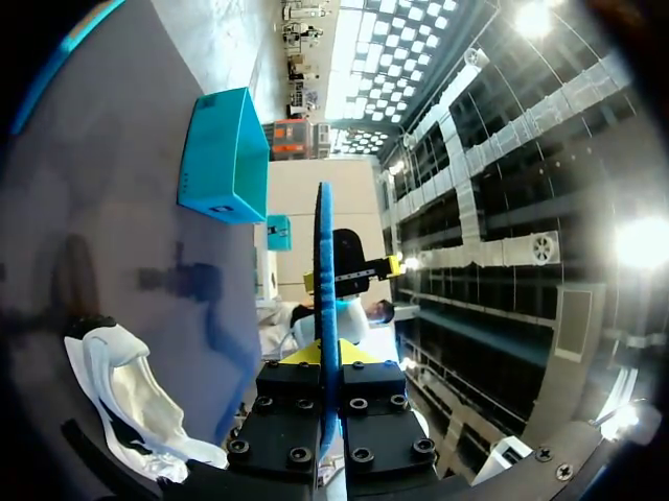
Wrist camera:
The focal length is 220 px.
I'm trying to figure out if point <260, 91> or point <269, 115> is closer to the camera. Which?
A: point <260, 91>
B: point <269, 115>
-> A: point <260, 91>
I'm trying to figure out if point <422, 399> or point <209, 235> is closer to the camera. Which?
A: point <209, 235>
B: point <422, 399>
-> A: point <209, 235>
I'm trying to figure out if point <421, 334> or point <240, 127> is closer to the camera. Which?
A: point <240, 127>
B: point <421, 334>
-> A: point <240, 127>
Tell me the distance from the viewpoint to point <441, 241>.
A: 5.41 metres
B: 22.98 metres
C: 47.38 metres
D: 11.15 metres
-> A: 5.41 metres
